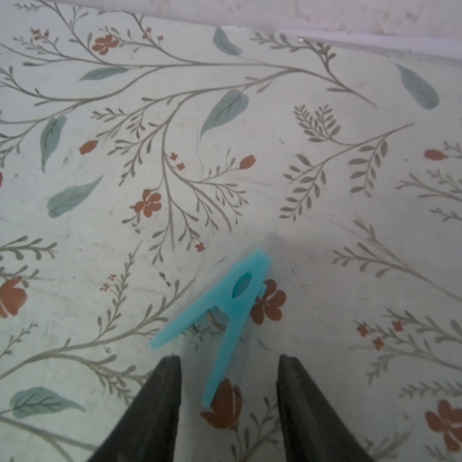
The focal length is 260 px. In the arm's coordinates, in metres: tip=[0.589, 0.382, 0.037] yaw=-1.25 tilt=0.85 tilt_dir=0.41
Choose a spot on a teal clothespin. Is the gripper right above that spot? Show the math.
Teal clothespin: at (230, 304)
Spot straight below the gripper: (231, 372)
Gap right in the picture ≈ 0.001 m
Gap up in the picture ≈ 0.023 m
Picture right, in the arm's axes = (cos(yaw), sin(yaw)) = (cos(-1.25), sin(-1.25)) = (0.315, -0.949)
Picture up, in the arm's axes = (-sin(yaw), cos(yaw)) = (0.949, 0.315)
Move = gap right × picture right + gap up × picture up = 0.001 × (0.315, -0.949) + 0.023 × (0.949, 0.315) = (0.022, 0.006) m
Goal = tip + move = (0.589, 0.382) + (0.022, 0.006) = (0.611, 0.388) m
Distance to move = √(0.022² + 0.006²) = 0.023 m
Lined up (within 0.02 m)? 0.023 ≥ 0.02, so no
